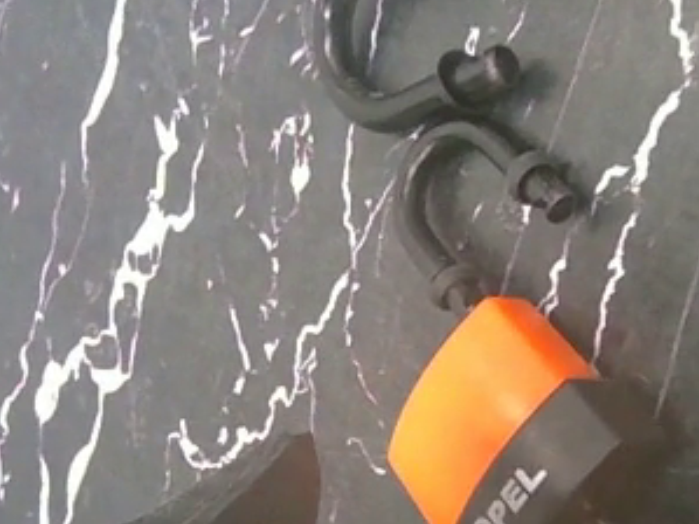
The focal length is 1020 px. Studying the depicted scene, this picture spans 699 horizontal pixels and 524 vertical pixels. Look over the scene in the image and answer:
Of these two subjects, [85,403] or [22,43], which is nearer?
[85,403]

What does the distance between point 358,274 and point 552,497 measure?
0.084 m

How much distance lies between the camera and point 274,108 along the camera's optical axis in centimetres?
25.6

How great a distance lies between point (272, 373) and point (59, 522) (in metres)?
0.113

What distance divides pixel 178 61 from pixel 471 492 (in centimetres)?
15.9

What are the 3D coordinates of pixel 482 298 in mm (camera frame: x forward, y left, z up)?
(203, -27, -7)

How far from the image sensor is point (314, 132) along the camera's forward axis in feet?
0.804

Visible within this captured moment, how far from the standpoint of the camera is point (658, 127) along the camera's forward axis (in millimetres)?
175

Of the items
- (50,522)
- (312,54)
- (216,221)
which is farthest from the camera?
(50,522)

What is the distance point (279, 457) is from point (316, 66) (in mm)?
130

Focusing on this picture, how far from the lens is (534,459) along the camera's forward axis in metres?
0.164

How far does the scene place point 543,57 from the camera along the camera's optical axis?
0.195 m

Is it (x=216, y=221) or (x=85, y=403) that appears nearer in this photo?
(x=216, y=221)

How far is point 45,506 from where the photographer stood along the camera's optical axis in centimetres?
33.3

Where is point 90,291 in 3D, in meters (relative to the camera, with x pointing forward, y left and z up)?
(0.317, 0.073, -0.009)

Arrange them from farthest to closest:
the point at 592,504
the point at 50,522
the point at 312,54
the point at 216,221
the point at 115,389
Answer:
the point at 50,522 → the point at 115,389 → the point at 216,221 → the point at 312,54 → the point at 592,504

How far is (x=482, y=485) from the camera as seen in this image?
0.563 feet

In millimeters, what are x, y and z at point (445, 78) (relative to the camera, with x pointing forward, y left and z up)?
(200, -19, 35)

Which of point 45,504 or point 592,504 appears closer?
point 592,504

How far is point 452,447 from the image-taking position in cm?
17.8

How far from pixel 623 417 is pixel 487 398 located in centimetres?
2.4

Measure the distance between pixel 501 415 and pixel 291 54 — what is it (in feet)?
0.385

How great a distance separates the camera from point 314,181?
0.244 metres
